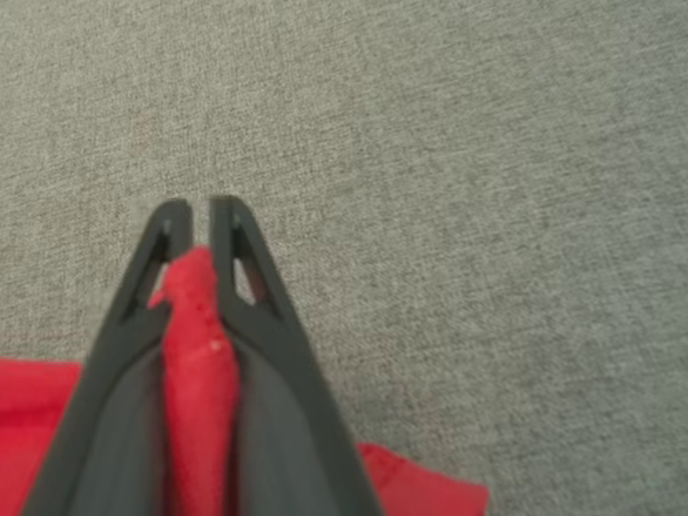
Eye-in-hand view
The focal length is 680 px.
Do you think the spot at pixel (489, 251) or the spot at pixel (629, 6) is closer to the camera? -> the spot at pixel (489, 251)
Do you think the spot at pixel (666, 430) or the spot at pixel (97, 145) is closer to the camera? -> the spot at pixel (666, 430)
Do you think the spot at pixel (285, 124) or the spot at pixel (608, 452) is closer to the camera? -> the spot at pixel (608, 452)
